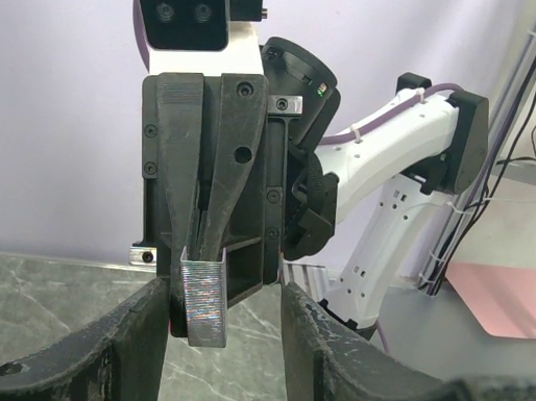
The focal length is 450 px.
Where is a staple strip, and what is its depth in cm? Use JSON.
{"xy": [203, 301], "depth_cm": 14.8}
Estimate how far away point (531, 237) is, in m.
0.976
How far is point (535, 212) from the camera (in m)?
0.940
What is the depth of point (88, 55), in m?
0.689
